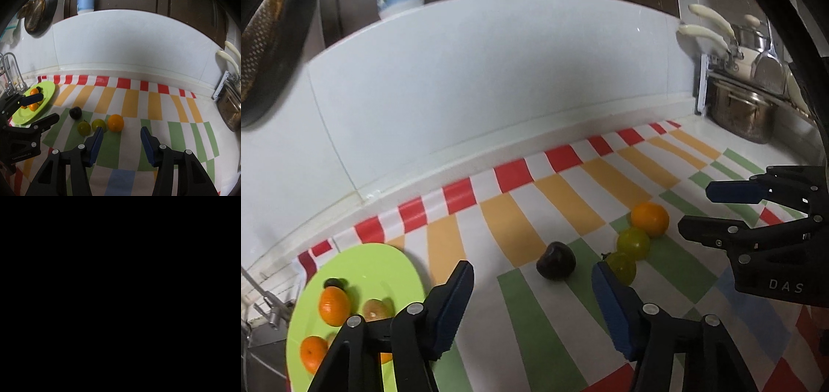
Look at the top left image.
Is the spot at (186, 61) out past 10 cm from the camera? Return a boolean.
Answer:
True
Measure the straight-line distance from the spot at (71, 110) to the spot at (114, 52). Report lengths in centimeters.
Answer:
21.0 cm
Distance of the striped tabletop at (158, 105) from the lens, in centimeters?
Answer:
24.0 cm
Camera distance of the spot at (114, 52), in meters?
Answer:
0.262 m
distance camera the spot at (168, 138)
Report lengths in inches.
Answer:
6.7 in
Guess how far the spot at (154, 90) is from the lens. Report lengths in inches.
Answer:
11.2 in
